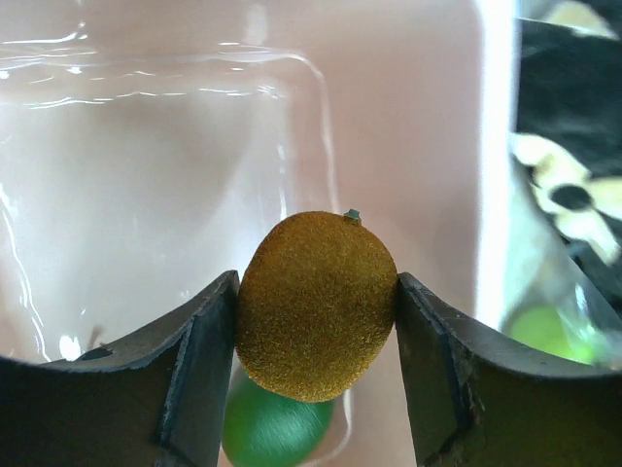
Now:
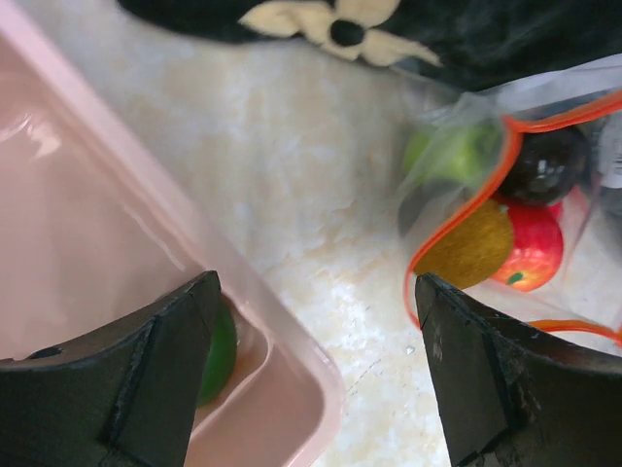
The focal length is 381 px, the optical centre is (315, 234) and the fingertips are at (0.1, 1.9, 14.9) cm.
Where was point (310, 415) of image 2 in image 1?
out of view
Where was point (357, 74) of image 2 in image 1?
[535, 221]
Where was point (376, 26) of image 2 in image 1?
[603, 214]
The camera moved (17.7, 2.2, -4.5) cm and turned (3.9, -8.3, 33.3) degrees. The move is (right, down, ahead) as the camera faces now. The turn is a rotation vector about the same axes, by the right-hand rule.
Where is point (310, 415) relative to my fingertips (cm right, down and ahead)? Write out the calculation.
In image 1: out of view, so can't triangulate
Estimated depth ≈ 19.5 cm
Right of the camera = (x − centre x) × depth / focal length = (310 − 315) × 19.5 / 381 = -0.3 cm
Down from the camera = (y − centre y) × depth / focal length = (415 − 234) × 19.5 / 381 = 9.3 cm
From the fingertips = (right, down, depth) − fingertips = (-0.3, 9.3, 19.5) − (0.1, 1.9, 14.9) = (-0.4, 7.4, 4.6) cm
Between the fingers? no
